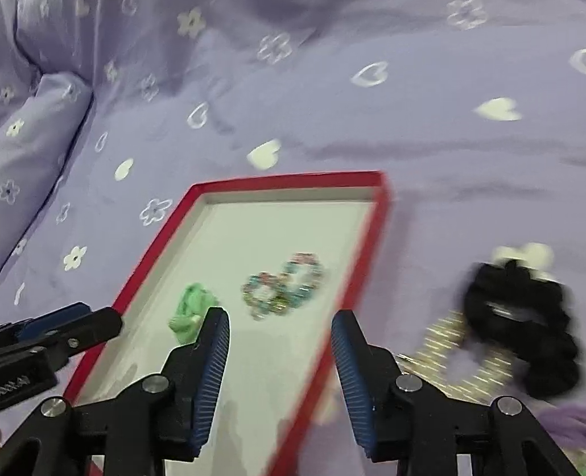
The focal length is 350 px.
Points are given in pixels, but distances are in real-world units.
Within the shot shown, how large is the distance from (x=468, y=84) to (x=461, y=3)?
5.13 inches

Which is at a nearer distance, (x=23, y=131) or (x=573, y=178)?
(x=573, y=178)

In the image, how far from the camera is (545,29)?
9.97 inches

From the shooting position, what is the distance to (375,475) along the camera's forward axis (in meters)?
0.15

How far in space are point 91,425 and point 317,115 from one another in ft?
1.14

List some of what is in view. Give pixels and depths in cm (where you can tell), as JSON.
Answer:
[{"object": "red-rimmed white tray", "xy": [367, 247], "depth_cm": 22.6}, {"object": "purple hair tie", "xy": [574, 423]}, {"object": "green hair tie", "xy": [189, 312]}, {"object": "black scrunchie", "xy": [523, 326], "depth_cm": 14.2}, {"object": "silver chain", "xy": [449, 349]}, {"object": "multicoloured bead bracelet", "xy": [281, 284]}]

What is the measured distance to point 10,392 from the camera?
97 mm

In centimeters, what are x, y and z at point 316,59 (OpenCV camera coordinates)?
(3.0, -21.3, 38.2)

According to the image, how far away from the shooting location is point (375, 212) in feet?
0.77

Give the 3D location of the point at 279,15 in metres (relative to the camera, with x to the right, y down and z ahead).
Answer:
(-0.015, -0.286, 0.386)

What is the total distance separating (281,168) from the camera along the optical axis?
13.90 inches

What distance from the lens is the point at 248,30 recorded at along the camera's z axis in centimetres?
40.9

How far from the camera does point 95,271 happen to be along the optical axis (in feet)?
1.22

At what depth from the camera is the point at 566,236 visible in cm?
17.5

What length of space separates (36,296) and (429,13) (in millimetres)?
626

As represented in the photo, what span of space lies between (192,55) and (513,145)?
0.44 meters

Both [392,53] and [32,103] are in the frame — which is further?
[32,103]

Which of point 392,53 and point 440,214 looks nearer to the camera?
point 440,214
